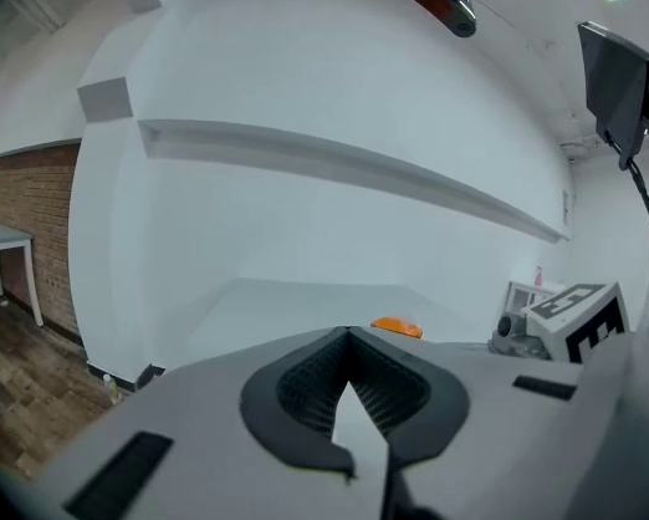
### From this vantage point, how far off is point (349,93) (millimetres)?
roughly 714mm

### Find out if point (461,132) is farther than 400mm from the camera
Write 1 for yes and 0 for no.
1

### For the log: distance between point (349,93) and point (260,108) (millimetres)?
roughly 447mm

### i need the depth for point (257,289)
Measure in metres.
roughly 0.855m

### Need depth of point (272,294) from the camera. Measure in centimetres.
roughly 82.3cm

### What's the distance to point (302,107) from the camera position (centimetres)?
roughly 69.9cm

